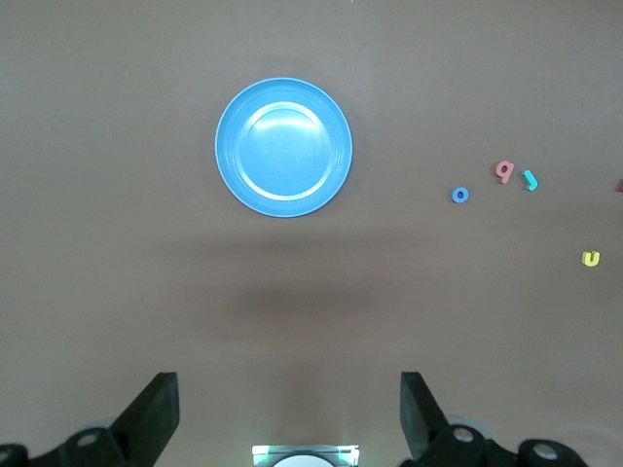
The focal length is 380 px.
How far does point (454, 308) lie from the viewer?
2.077 ft

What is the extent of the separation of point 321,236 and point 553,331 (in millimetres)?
438

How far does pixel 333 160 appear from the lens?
562mm

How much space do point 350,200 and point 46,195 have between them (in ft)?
1.528

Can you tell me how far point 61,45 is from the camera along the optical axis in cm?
52.5

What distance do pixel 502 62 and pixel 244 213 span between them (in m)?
0.444

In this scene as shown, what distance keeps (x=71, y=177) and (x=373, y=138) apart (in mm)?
459

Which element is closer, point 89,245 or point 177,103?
point 177,103

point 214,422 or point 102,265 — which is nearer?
point 102,265

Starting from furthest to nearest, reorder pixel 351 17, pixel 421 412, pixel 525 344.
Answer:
1. pixel 525 344
2. pixel 351 17
3. pixel 421 412

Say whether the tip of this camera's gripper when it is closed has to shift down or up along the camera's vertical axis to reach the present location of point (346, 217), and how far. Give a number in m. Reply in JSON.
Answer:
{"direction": "up", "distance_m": 0.094}

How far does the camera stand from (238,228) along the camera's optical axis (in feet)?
1.937

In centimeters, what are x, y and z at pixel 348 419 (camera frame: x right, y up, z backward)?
(6.2, -32.8, -67.5)

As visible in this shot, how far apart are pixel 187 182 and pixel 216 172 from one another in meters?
0.047

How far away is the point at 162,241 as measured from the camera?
0.591 meters

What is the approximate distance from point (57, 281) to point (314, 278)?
0.413 m

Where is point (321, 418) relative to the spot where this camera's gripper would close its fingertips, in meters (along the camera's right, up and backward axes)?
(0.023, -0.262, -0.508)

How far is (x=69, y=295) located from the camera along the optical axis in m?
0.606

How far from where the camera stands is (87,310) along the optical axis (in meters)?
0.613

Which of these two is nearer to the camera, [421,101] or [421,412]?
[421,412]

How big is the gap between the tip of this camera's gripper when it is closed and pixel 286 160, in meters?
0.439

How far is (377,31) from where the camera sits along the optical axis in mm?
534

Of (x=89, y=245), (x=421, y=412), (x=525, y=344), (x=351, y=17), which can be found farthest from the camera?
(x=525, y=344)

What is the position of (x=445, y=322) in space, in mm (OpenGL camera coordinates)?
(222, -144, -638)

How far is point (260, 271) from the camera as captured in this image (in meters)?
0.607

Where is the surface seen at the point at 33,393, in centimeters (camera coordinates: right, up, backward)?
(-48.3, -26.8, -64.3)

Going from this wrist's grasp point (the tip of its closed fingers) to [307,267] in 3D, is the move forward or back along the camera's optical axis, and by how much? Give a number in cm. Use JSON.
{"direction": "forward", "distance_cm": 44.3}
